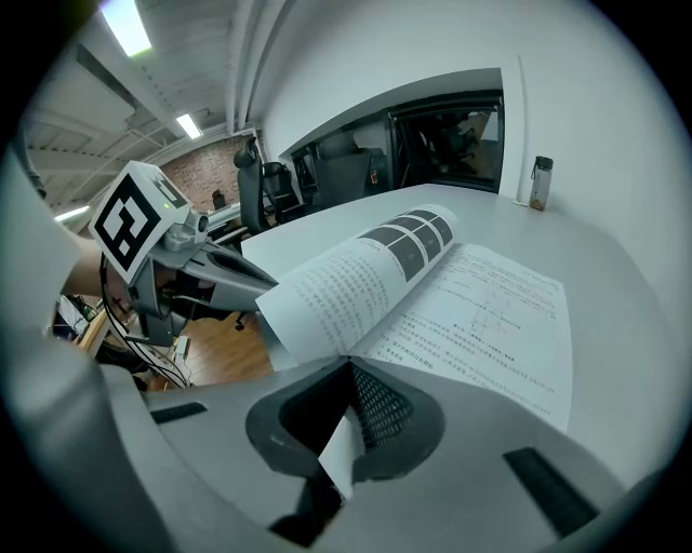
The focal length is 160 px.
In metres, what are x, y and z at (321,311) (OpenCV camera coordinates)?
(-0.021, 0.025, 0.121)

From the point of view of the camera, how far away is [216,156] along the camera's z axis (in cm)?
258.6

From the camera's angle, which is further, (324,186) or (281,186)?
(281,186)

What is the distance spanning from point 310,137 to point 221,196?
8.773 feet

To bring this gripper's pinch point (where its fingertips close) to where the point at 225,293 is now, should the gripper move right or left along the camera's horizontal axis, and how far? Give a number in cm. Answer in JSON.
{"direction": "left", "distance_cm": 9.8}

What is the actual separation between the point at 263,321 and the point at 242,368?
105.8 centimetres

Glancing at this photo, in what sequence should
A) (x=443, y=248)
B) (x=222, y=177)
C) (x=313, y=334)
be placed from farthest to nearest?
(x=222, y=177), (x=443, y=248), (x=313, y=334)

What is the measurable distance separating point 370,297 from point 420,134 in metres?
1.772

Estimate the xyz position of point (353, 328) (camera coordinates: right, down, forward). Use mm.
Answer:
(3, 41, 130)

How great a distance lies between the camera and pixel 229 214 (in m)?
1.285

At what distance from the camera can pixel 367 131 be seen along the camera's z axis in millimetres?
1273

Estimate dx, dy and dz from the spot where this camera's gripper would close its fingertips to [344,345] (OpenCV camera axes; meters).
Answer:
(0.003, 0.001, 0.022)

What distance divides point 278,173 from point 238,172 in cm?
112.4

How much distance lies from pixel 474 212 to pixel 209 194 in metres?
4.767

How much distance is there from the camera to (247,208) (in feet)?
3.309

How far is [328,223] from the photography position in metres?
0.434

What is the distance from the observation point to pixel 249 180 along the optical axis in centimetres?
90.0

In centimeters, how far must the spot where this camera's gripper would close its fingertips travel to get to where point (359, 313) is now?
3.9

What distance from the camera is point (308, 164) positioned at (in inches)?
96.00

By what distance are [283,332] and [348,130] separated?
2.119 m

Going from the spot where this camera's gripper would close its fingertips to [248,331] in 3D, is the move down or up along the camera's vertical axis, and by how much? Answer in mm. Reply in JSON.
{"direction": "down", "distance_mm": 355}

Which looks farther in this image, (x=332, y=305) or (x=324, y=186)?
(x=324, y=186)

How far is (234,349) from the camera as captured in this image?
99.9 centimetres

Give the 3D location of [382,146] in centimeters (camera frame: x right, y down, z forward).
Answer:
(30.6, -122.7, 124.8)

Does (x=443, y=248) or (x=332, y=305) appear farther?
(x=443, y=248)

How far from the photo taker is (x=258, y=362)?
35.78 inches

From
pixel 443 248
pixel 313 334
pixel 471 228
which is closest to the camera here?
pixel 313 334
